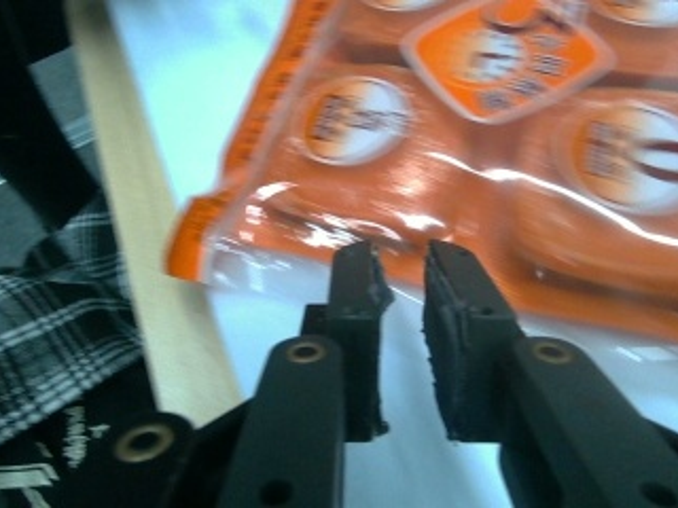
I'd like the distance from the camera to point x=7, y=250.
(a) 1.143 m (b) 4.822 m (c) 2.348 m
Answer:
a
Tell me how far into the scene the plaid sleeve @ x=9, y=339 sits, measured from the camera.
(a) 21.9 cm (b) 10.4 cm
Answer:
a
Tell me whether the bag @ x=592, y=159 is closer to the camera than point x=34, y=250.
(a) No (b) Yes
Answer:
b
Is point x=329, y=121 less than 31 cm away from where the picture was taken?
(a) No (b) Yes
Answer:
b
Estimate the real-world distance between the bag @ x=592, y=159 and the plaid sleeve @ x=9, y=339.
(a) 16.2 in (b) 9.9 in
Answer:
b
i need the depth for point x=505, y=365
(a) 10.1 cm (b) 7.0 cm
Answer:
b
